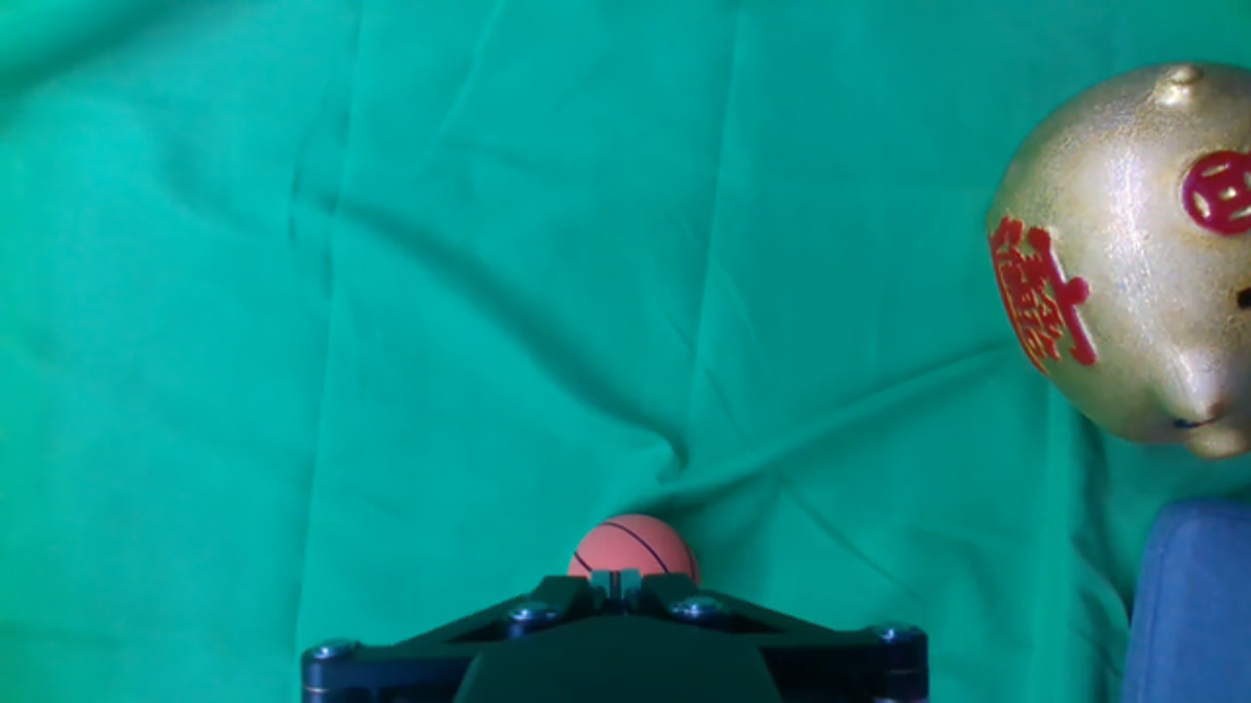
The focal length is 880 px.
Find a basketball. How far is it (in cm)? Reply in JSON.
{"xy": [632, 539], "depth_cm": 38.0}
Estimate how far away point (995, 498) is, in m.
0.426
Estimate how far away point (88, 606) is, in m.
0.421
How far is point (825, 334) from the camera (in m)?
0.426
